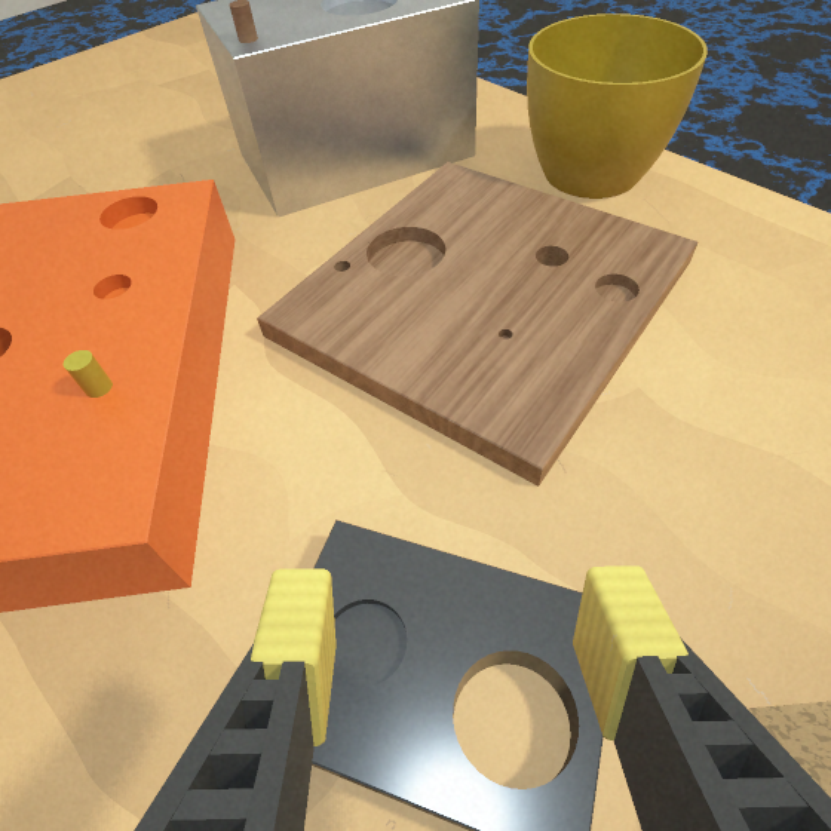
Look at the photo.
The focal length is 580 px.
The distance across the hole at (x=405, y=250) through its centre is 3.8 centimeters.
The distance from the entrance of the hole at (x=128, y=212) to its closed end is 0.9 centimeters.
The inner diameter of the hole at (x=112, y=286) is 1.5 centimeters.
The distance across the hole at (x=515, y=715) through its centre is 3.2 centimeters.
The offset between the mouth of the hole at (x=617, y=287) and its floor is 0.6 centimeters.
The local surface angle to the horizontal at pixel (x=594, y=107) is 87°.
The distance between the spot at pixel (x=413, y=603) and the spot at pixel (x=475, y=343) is 10.9 centimeters.
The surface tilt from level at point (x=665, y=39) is 89°.
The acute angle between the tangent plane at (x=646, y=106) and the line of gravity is 3°.
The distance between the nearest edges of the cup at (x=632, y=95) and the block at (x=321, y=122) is 2.8 centimeters.
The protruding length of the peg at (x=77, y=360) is 1.4 centimeters.
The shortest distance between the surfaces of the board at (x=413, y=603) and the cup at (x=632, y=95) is 21.1 centimeters.
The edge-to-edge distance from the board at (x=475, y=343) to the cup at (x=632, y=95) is 1.5 centimeters.
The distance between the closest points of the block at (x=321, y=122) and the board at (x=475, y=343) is 1.5 centimeters.
